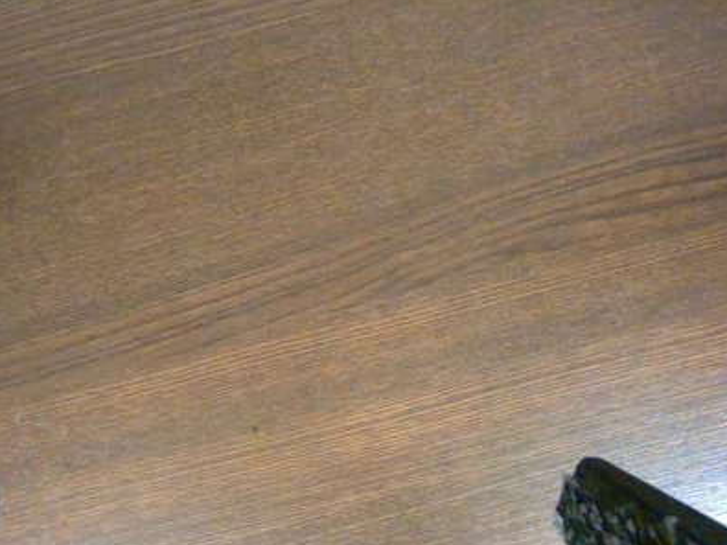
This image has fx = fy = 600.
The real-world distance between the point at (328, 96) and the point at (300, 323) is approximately 13.0 cm.
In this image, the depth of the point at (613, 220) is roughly 33.9 cm.
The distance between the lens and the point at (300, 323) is 32.5 cm.
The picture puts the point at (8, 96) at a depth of 33.3 cm.
